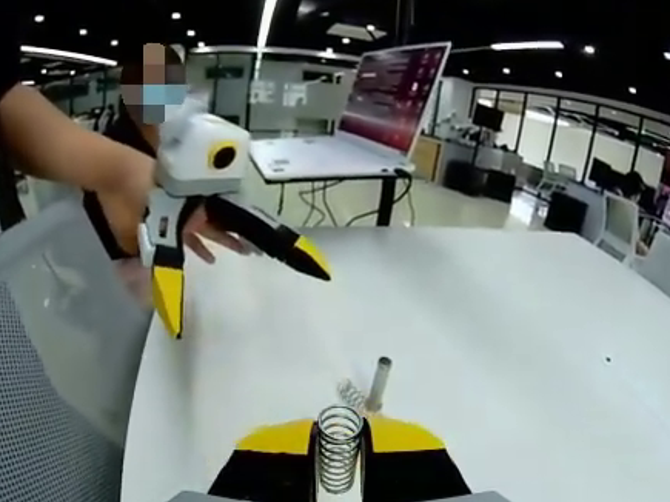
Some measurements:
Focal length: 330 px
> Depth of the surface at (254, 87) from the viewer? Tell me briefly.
5.219 metres or so.
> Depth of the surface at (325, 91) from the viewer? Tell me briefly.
5.430 metres or so.
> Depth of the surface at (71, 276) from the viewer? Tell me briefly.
0.236 metres or so.
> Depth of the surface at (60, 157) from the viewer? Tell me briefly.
0.229 metres or so.
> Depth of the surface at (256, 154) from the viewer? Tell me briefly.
0.588 metres or so.
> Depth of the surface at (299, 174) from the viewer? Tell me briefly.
0.486 metres or so.
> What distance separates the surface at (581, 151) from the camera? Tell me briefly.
4.178 metres or so.
